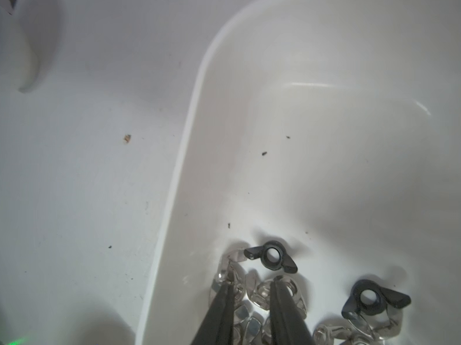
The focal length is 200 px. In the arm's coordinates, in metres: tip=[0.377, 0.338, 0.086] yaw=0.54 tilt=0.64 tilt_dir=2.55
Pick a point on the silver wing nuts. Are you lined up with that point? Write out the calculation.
Silver wing nuts: at (260, 293)
Going straight down, the gripper lands at: (260, 254)
Error right in the image ≈ 0.000 m
Error up in the image ≈ -0.027 m
Image right, in the arm's axes = (cos(yaw), sin(yaw)) = (cos(0.54), sin(0.54)) = (0.858, 0.514)
Image up, in the arm's axes = (-sin(yaw), cos(yaw)) = (-0.514, 0.858)
Move = error right · image right + error up · image up = 0.000 · (0.858, 0.514) + (-0.027) · (-0.514, 0.858) = (0.014, -0.023) m
Target = tip + move = (0.377, 0.338) + (0.014, -0.023) = (0.391, 0.315) m
Distance to move = √(0.014² + (-0.023)²) = 0.027 m
Lined up (within 0.02 m)? 0.027 ≥ 0.02, so no
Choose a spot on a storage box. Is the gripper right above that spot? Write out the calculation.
Storage box: at (338, 147)
Going straight down, the gripper lands at: (260, 254)
Error right in the image ≈ 0.057 m
Error up in the image ≈ 0.074 m
Image right, in the arm's axes = (cos(yaw), sin(yaw)) = (cos(0.54), sin(0.54)) = (0.858, 0.514)
Image up, in the arm's axes = (-sin(yaw), cos(yaw)) = (-0.514, 0.858)
Move = error right · image right + error up · image up = 0.057 · (0.858, 0.514) + 0.074 · (-0.514, 0.858) = (0.011, 0.093) m
Target = tip + move = (0.377, 0.338) + (0.011, 0.093) = (0.388, 0.431) m
Distance to move = √(0.011² + 0.093²) = 0.094 m
Lined up (within 0.02 m)? 0.094 ≥ 0.02, so no
